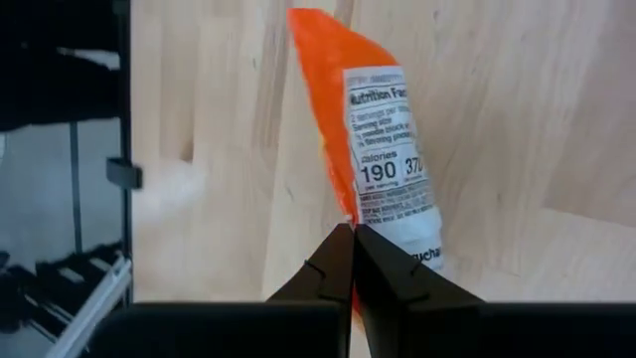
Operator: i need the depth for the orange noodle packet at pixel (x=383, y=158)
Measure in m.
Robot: 0.107 m
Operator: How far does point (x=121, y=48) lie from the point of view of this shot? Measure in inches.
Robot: 12.7 in
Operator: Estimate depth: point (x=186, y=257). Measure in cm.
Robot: 33.6 cm
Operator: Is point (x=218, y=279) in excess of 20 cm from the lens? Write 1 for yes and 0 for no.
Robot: 1
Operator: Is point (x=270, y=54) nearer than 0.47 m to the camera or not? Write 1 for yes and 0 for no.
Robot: 1
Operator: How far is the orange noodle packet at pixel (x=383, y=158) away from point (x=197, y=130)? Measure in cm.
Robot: 23.7 cm
